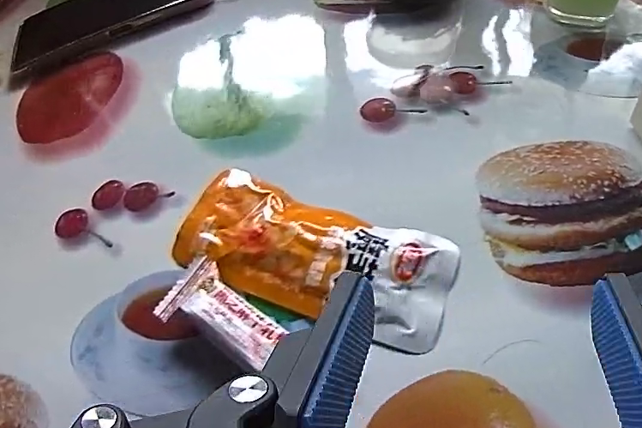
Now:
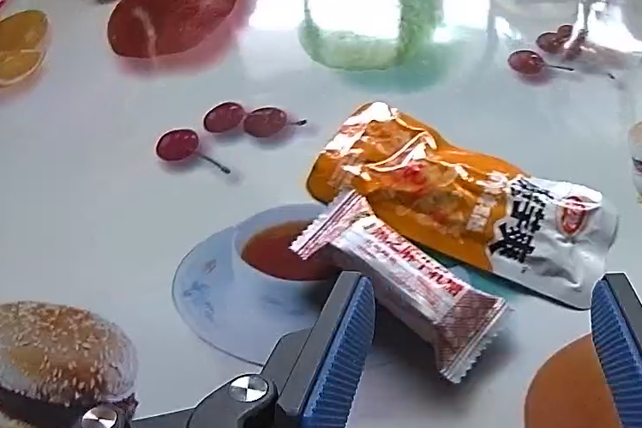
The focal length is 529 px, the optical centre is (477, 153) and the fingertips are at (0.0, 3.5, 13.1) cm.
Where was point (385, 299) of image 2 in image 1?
[229, 352]
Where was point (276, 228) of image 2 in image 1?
[148, 294]
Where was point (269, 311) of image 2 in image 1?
[144, 369]
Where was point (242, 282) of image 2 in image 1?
[122, 344]
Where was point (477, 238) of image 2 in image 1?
[315, 292]
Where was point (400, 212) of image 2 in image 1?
[247, 272]
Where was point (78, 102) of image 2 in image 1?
out of view
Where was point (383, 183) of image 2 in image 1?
[232, 247]
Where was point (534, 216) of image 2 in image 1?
[368, 267]
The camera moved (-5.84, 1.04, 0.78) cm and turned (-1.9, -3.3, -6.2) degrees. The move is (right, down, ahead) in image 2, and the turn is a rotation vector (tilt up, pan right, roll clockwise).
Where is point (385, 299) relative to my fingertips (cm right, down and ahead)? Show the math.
In image 1: (229, 352)
Lens distortion: too large to triangulate
Depth by eye ≈ 16.9 cm
Right of the camera ≈ -3.1 cm
Down from the camera ≈ 4.9 cm
From the fingertips = (right, down, depth) - fingertips = (-3.1, 4.9, 16.9) - (0.0, 3.5, 13.1) = (-3.1, 1.4, 3.8) cm
Would closing now pinch that exact spot? no
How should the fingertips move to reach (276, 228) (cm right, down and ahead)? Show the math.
In image 1: (148, 294)
Lens distortion: too large to triangulate
Depth by eye ≈ 19.2 cm
Right of the camera ≈ -7.8 cm
Down from the camera ≈ 2.9 cm
From the fingertips = (right, down, depth) - fingertips = (-7.8, 2.9, 19.2) - (0.0, 3.5, 13.1) = (-7.8, -0.6, 6.1) cm
Would closing now pinch that exact spot? no
